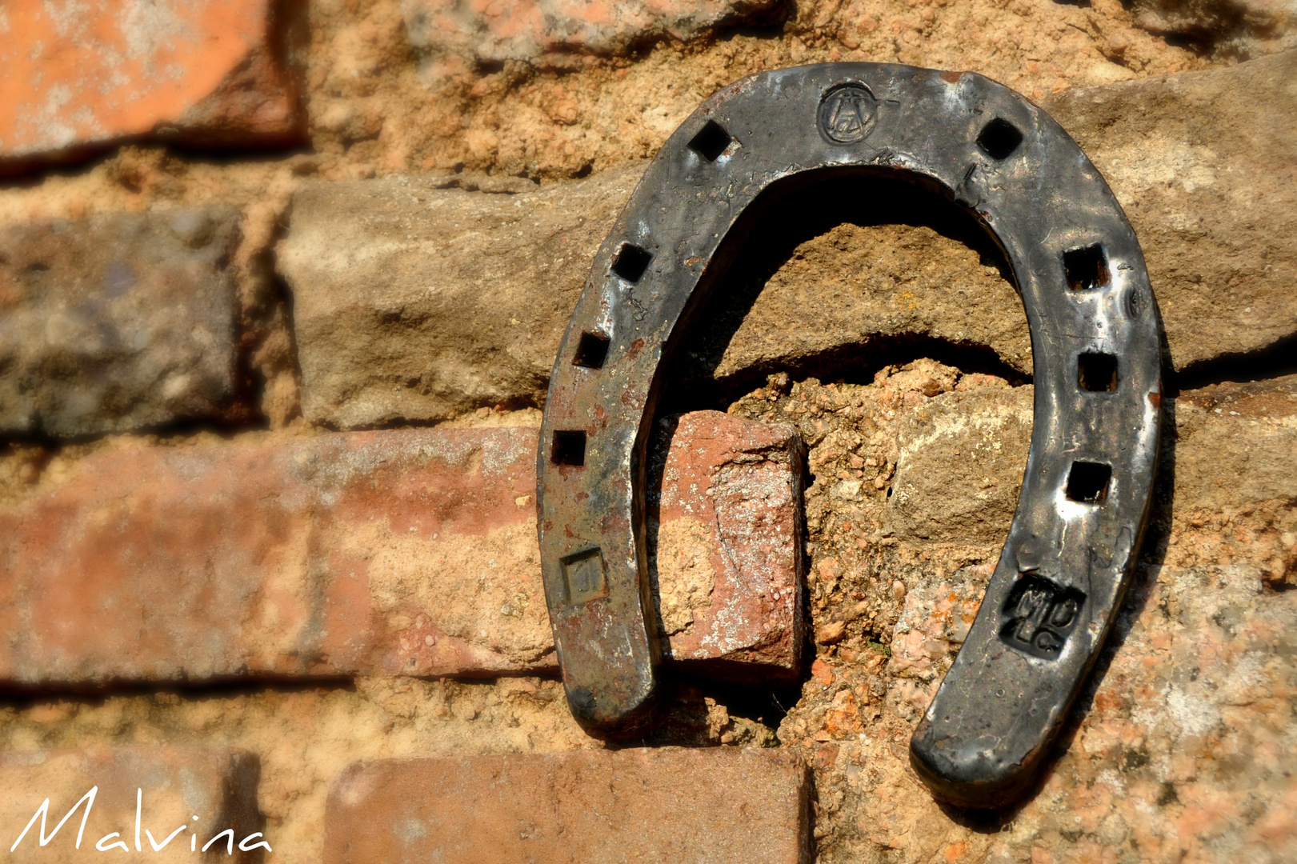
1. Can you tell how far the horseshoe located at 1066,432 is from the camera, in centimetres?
30.8 centimetres
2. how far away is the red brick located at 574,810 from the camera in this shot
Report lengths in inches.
12.7 inches
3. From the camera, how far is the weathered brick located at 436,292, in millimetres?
368 millimetres
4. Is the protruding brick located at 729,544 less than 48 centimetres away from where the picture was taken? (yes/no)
Yes
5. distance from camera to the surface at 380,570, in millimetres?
356 millimetres
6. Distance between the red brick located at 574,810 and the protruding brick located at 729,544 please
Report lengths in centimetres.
6.6 centimetres
